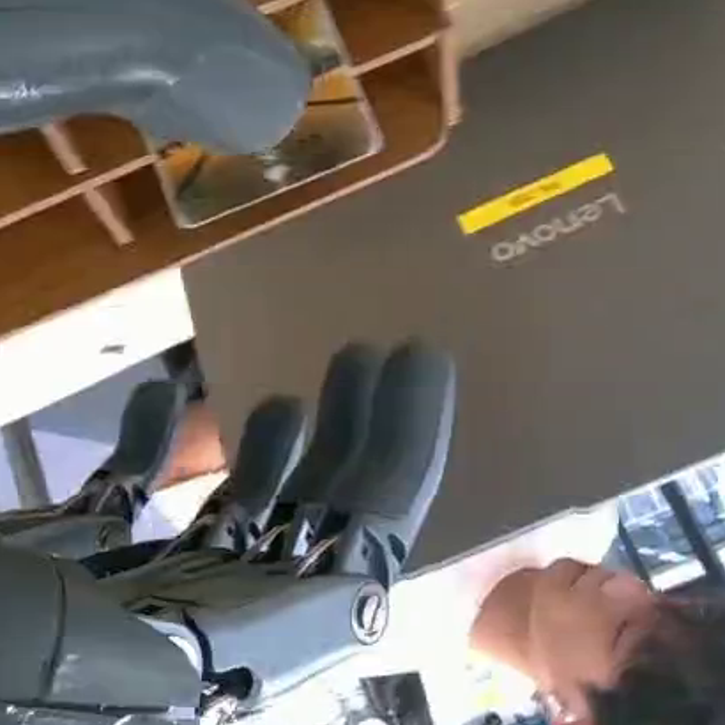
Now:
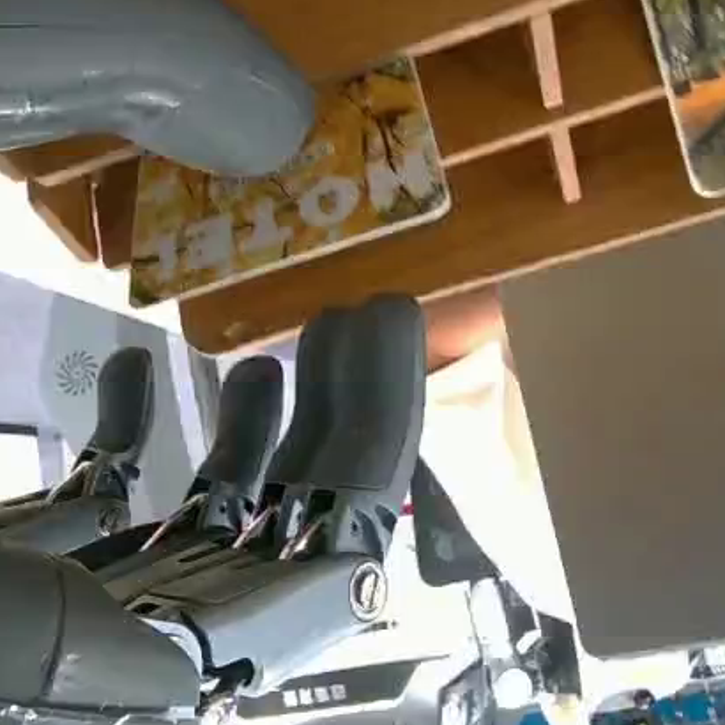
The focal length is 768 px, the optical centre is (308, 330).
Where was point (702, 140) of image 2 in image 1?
[181, 190]
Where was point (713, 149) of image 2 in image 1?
[189, 195]
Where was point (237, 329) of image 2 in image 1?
out of view
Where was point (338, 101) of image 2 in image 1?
out of view
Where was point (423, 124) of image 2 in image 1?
out of view
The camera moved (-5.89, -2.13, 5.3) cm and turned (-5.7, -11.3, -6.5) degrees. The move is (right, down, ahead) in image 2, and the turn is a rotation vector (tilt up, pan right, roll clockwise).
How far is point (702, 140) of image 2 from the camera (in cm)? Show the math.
In image 1: (181, 190)
Lens distortion: small
Without the rotation = (181, 190) rotated by (5.7, 11.3, 6.5) degrees = (353, 106)
Disparity in x = 353 - 702 = -349 px
Pixels from centre = 353 - 308 = 45 px
Depth = (focal length * move right - pixels from centre * move ahead) / disparity = (768 * (-5.89) - 45 * 5.3) / (-349) = (-4523.52 - 238.5) / (-349) = -4762.02 / (-349) = 13.6 cm
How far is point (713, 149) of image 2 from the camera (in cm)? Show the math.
In image 1: (189, 195)
Lens distortion: small
Without the rotation = (189, 195) rotated by (5.7, 11.3, 6.5) degrees = (361, 112)
Disparity in x = 361 - 713 = -352 px
Pixels from centre = 361 - 308 = 53 px
Depth = (focal length * move right - pixels from centre * move ahead) / disparity = (768 * (-5.89) - 53 * 5.3) / (-352) = (-4523.52 - 280.9) / (-352) = -4804.42 / (-352) = 13.6 cm
